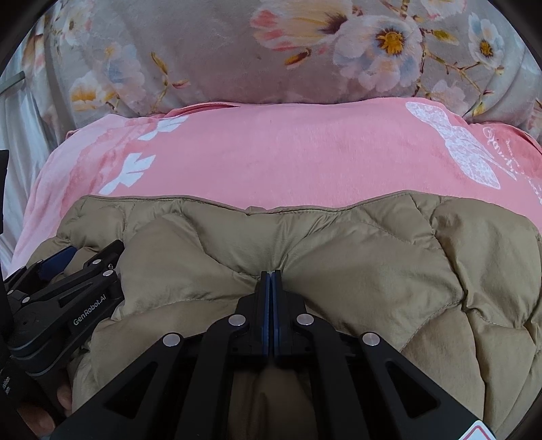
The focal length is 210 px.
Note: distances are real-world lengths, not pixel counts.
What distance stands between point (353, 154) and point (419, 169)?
3.44 inches

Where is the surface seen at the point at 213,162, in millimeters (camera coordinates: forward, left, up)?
(271, 81, 88)

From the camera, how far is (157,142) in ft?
1.111

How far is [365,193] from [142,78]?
1.736ft

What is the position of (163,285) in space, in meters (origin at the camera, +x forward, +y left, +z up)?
(0.103, 0.061, -0.033)

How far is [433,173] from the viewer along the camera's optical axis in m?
0.194

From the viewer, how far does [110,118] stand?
0.395 m

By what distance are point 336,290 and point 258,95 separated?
44.4 cm

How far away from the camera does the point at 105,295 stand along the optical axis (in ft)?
0.322

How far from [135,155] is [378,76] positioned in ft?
1.726

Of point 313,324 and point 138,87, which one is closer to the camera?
point 313,324

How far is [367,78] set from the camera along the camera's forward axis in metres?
0.327

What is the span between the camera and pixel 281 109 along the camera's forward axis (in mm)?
345

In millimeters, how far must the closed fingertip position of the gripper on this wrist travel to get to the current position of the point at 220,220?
54

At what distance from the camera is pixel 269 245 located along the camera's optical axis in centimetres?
12.7

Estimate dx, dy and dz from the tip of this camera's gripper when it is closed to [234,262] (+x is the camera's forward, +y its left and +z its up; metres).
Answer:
(-0.004, 0.024, 0.015)

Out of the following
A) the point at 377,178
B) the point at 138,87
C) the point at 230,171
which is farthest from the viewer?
the point at 138,87

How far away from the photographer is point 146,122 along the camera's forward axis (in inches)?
16.27

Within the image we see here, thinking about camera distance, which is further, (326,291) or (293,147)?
(293,147)

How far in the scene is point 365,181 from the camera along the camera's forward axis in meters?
0.203

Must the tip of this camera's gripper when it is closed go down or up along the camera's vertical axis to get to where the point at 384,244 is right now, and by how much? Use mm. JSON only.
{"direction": "up", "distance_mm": 27}

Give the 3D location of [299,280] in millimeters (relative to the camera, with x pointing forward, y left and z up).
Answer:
(112, -15, -30)

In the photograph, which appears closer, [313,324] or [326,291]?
[313,324]

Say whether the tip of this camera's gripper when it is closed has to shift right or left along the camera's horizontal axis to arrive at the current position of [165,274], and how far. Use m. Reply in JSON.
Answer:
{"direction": "left", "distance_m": 0.062}

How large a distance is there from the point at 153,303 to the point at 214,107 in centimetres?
46.0

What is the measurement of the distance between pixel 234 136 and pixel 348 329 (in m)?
0.302

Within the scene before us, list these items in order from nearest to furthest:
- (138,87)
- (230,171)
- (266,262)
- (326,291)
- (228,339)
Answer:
1. (228,339)
2. (326,291)
3. (266,262)
4. (230,171)
5. (138,87)
